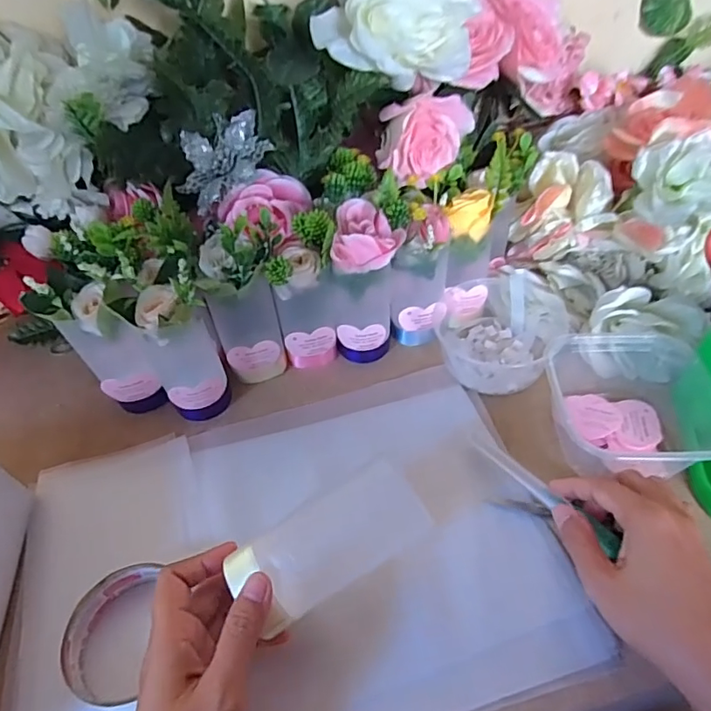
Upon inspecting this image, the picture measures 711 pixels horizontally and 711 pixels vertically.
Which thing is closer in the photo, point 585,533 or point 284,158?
point 585,533

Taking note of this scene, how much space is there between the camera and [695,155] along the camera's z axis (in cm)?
41.7

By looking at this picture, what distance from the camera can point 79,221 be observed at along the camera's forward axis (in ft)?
1.39

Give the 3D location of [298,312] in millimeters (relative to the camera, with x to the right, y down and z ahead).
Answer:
(-52, -39, 464)

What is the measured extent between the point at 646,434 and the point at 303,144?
14.57 inches

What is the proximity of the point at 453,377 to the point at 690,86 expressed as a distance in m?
0.32

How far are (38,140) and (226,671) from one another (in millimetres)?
404

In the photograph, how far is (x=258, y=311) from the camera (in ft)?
1.43

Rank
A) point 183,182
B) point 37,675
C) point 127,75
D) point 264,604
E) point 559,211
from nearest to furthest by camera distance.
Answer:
point 264,604 < point 37,675 < point 127,75 < point 183,182 < point 559,211

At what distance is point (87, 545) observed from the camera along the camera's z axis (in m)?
0.37

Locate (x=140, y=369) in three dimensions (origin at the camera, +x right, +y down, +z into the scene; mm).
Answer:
(-183, 11, 435)

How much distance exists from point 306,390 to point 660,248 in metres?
0.35

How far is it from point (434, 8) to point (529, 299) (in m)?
0.26

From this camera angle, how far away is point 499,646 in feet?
1.04

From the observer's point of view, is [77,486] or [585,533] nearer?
[585,533]

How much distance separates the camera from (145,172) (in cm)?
41.9

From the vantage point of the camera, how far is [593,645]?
316mm

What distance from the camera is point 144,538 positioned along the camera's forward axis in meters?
0.38

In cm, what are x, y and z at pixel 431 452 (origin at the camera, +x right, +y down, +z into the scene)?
(6.3, 8.0, 42.5)

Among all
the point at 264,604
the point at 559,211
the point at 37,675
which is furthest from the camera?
the point at 559,211

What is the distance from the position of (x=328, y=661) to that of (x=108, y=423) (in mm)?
285

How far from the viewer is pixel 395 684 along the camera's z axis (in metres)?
0.31

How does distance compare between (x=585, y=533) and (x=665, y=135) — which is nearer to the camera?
(x=585, y=533)
